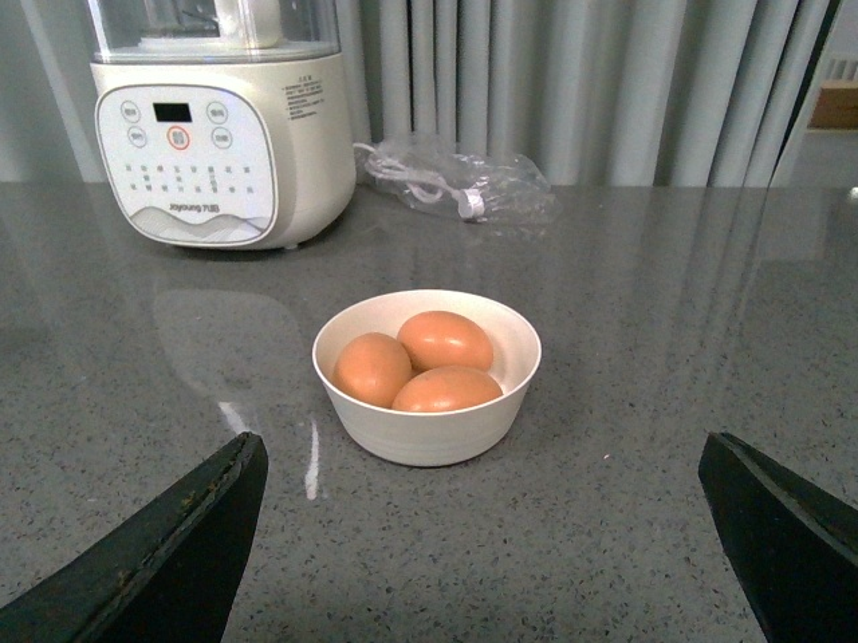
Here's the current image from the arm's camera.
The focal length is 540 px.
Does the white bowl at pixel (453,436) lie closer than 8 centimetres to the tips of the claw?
no
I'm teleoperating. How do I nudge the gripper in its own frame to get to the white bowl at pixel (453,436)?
right: 0.2 centimetres, down: 9.3 centimetres and forward: 10.9 centimetres
